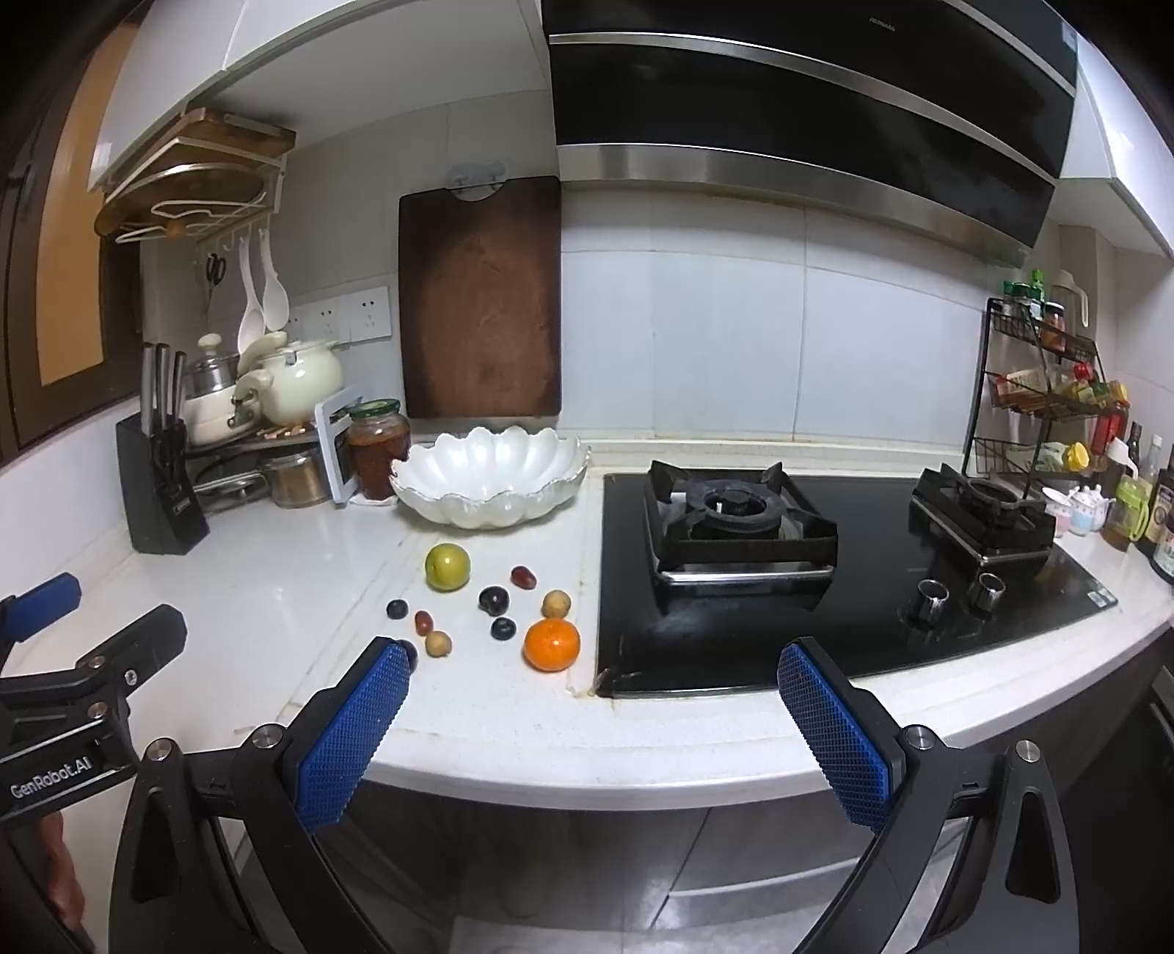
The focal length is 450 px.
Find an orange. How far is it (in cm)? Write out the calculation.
Location: (552, 641)
Opposite edges: (523, 645), (580, 645)
Span in the image = 580 - 523 = 57 px
Real span ≈ 4.5 cm
Depth = focal length · real span / span in the image = 450 · 4.5 / 57 = 35.5 cm
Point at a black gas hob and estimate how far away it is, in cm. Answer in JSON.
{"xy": [666, 641], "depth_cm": 37.4}
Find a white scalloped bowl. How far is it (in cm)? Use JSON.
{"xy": [475, 481], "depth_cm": 69.6}
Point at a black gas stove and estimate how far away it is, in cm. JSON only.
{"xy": [719, 564], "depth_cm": 44.6}
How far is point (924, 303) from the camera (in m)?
0.615
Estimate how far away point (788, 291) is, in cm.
63.7
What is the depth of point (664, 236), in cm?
61.2
